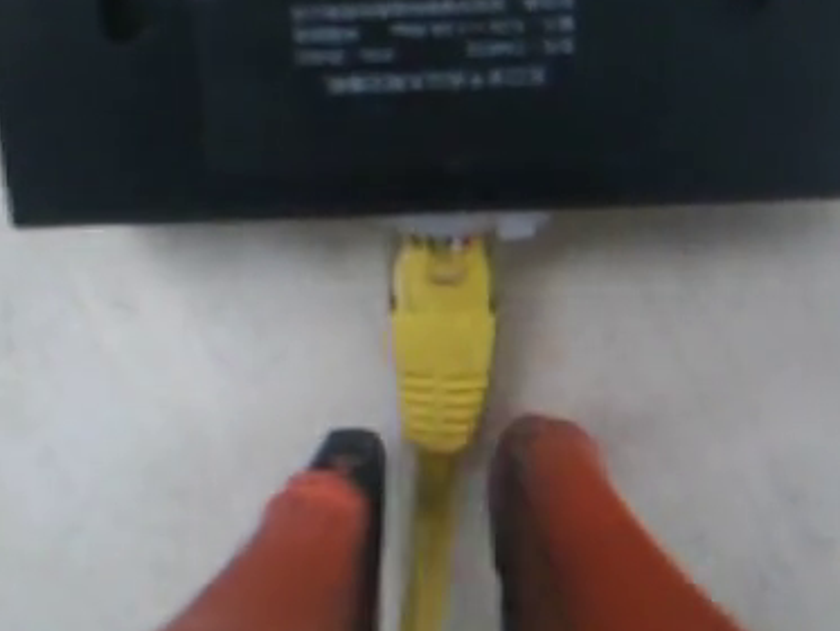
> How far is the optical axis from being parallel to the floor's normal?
23°
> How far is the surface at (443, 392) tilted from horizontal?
9°
